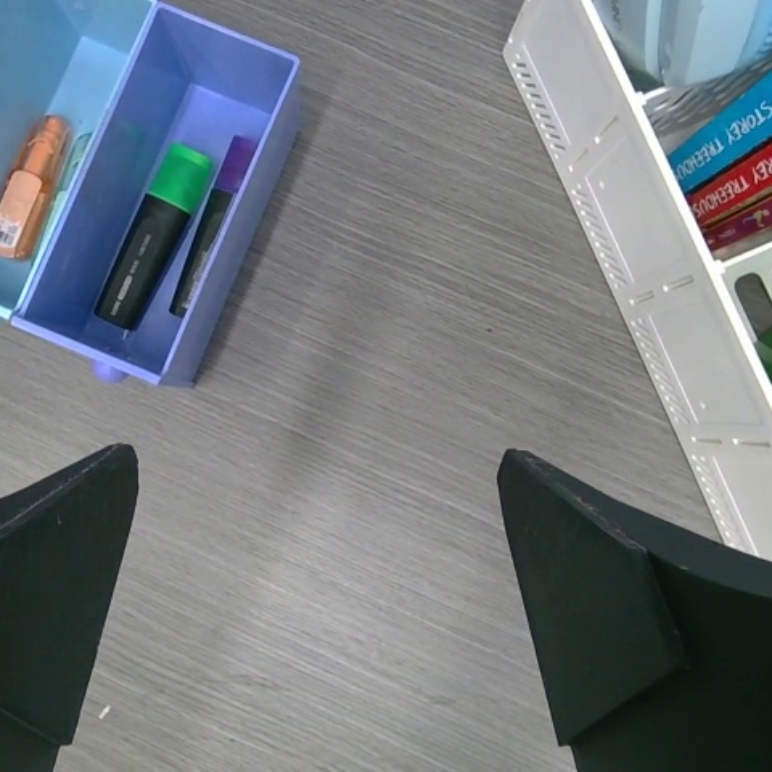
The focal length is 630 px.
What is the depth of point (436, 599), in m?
0.349
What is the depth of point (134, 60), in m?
0.298
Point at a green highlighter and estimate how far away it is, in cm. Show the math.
Location: (179, 188)
Edges: (111, 322), (196, 152)
Size in pixels = √((196 - 111)² + (322 - 152)²) = 190 px
Real size ≈ 10.4 cm
Distance = focal length · real size / size in pixels = 630 · 10.4 / 190 = 34.5 cm
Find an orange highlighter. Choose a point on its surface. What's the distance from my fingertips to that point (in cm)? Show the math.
Where the fingertips would meet: at (313, 461), depth ≈ 14.9 cm
Orange highlighter: at (24, 205), depth ≈ 35.0 cm
Forward = object depth - fingertip depth = 35.0 - 14.9 = 20.1 cm
Right of the fingertips ≈ -16.6 cm
Down from the fingertips ≈ -11.9 cm
Distance = √(forward² + right² + down²) = √(20.1² + (-16.6)² + (-11.9)²) = 28.7 cm
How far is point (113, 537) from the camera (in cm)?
13.3
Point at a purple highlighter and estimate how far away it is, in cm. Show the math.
Location: (238, 148)
Edges: (174, 312), (247, 139)
Size in pixels = √((247 - 174)² + (312 - 139)²) = 188 px
Real size ≈ 10.4 cm
Distance = focal length · real size / size in pixels = 630 · 10.4 / 188 = 34.9 cm
